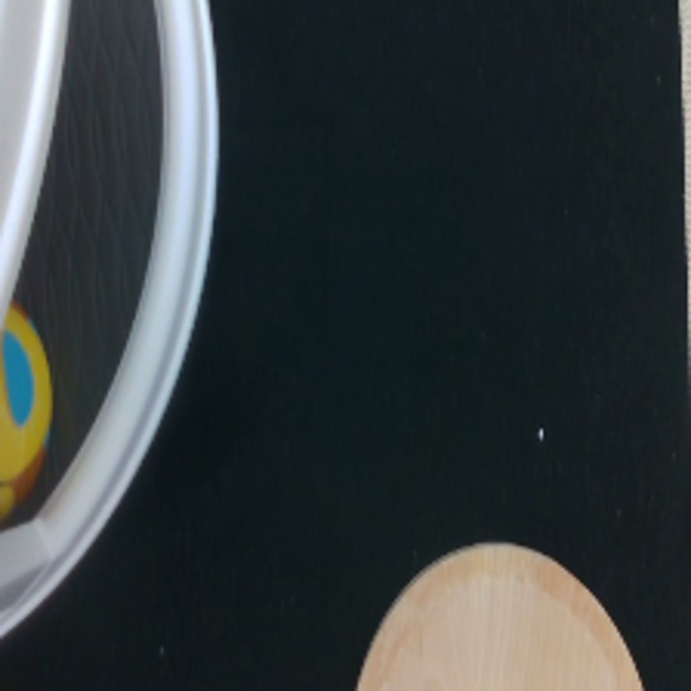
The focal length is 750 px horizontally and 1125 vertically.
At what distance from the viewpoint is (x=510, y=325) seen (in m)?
0.34

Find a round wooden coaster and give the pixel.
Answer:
[504,624]

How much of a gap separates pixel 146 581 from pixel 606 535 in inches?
7.98

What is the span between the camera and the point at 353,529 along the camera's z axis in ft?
1.10

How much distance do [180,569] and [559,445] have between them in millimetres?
172

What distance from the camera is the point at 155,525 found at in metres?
0.34

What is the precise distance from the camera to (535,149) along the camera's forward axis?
1.115 ft

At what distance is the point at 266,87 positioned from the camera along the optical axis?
34.0cm

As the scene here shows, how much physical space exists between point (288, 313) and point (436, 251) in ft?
0.23

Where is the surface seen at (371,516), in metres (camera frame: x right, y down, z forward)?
(0.007, 0.050, 0.335)

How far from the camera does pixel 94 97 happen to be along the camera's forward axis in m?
0.33

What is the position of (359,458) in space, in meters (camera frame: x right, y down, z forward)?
(0.001, 0.033, 0.336)

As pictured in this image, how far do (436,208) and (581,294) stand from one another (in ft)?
0.23

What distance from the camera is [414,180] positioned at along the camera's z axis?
33.9 cm

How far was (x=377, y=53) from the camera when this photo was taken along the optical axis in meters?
0.34
